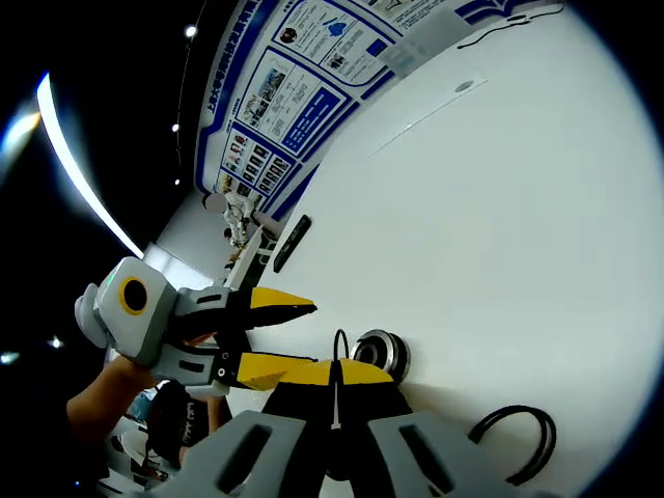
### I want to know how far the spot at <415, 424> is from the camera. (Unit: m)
The spot at <415, 424> sits about 0.049 meters away.

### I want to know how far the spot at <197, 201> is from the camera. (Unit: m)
The spot at <197, 201> sits about 3.812 meters away.

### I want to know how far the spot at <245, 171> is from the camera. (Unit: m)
The spot at <245, 171> sits about 3.074 meters away.

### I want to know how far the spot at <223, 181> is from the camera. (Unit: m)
The spot at <223, 181> sits about 3.387 meters away.

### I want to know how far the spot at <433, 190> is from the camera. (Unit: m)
The spot at <433, 190> sits about 0.200 meters away.

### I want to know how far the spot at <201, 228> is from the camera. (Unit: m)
The spot at <201, 228> sits about 3.749 meters away.

